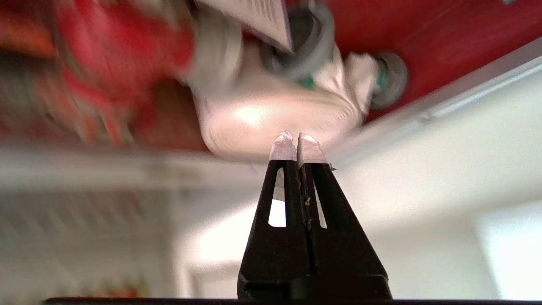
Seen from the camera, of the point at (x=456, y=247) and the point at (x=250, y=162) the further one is the point at (x=250, y=162).
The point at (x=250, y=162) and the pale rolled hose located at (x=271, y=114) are 0.130 m apart.
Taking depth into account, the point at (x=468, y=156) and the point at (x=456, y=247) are 0.129 m apart.
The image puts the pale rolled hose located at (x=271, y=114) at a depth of 0.382 m.
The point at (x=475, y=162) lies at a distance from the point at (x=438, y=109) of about 0.093 m.
